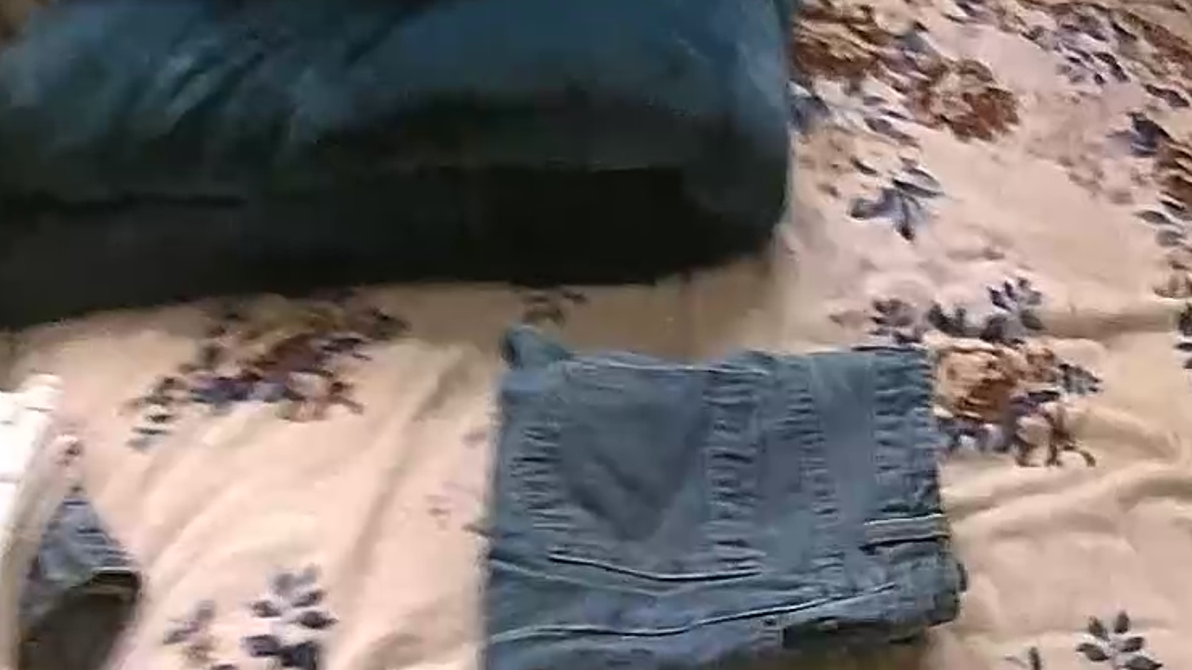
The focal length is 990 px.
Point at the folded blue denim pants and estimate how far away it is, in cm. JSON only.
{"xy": [711, 512], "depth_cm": 56.8}
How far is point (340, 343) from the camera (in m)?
0.769
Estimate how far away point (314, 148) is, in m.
0.723
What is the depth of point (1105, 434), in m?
0.700
